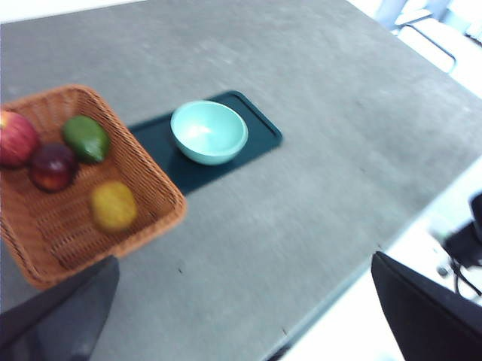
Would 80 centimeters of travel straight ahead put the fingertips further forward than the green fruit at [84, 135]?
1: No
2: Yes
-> 2
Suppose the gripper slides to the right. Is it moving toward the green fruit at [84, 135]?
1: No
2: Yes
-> 1
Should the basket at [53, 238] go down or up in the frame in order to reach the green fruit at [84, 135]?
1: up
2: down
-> 1
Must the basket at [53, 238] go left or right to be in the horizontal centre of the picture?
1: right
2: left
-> 1
